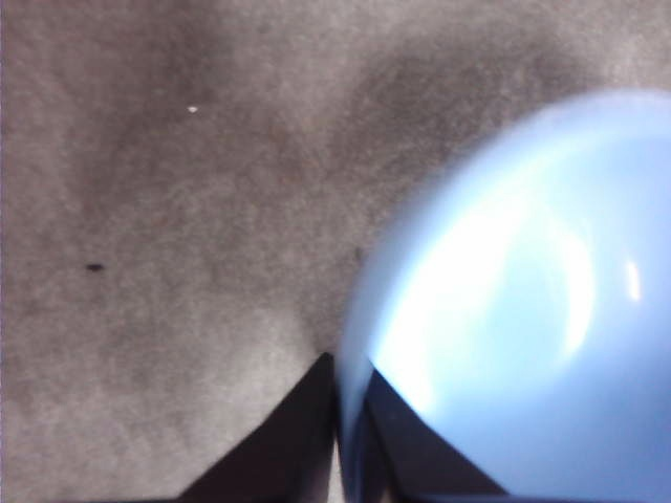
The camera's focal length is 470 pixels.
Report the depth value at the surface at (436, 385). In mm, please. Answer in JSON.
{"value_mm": 145}
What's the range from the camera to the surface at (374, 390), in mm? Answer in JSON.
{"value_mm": 99}
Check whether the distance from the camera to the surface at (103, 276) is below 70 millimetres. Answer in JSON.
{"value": false}
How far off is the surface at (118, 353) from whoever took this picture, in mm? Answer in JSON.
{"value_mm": 127}
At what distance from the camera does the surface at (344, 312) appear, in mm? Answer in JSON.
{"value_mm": 151}
